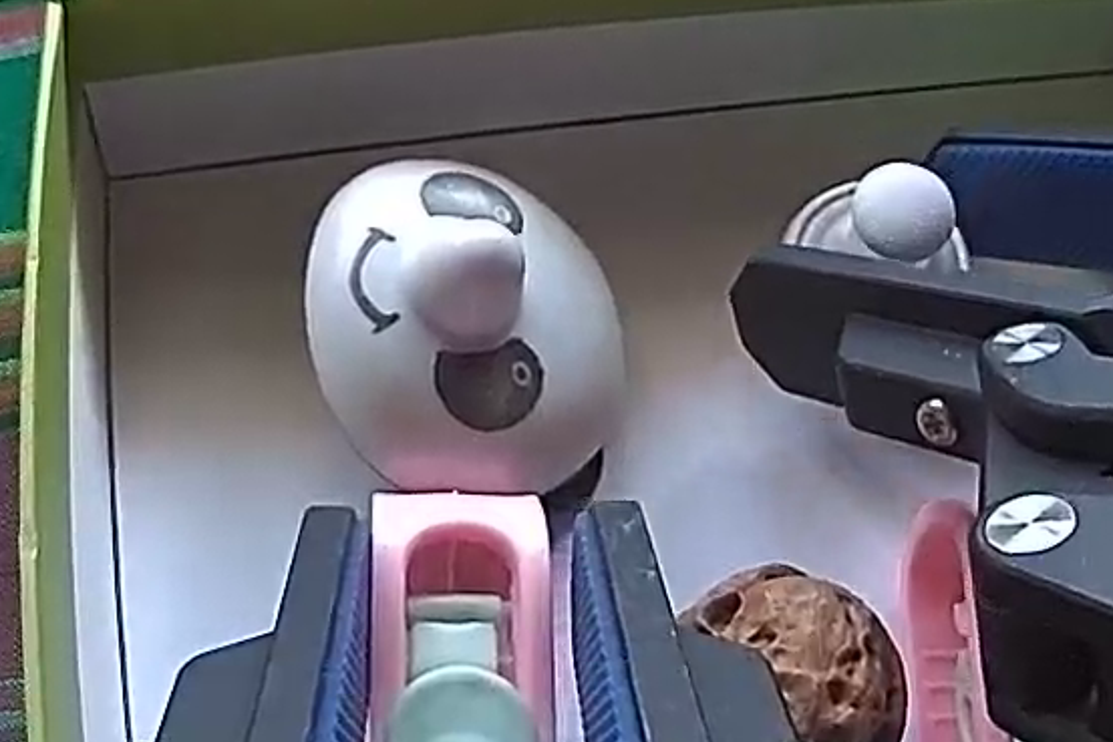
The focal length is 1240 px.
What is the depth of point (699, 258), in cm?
16.7
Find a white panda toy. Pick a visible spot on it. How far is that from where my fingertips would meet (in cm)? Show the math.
Where the fingertips would meet: at (462, 549), depth ≈ 13.1 cm
White panda toy: at (459, 316), depth ≈ 13.5 cm
Ahead = object depth − fingertip depth = 13.5 − 13.1 = 0.4 cm
Right of the fingertips ≈ 0.0 cm
Down from the fingertips ≈ -2.5 cm
Total distance = √(ahead² + right² + down²) = √(0.4² + 0.0² + (-2.5)²) = 2.5 cm
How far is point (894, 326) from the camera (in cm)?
12.6
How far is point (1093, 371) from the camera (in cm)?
9.6
